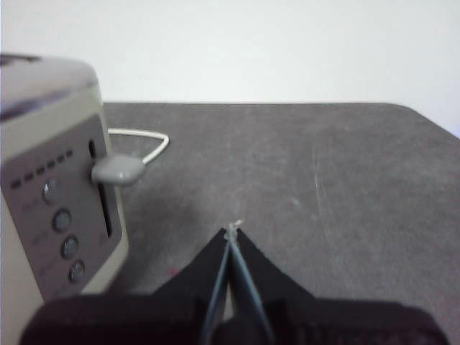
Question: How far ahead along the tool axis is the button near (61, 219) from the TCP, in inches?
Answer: 2.0 inches

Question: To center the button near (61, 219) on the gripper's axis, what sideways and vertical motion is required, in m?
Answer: 0.101 metres to the left, 0.022 metres down

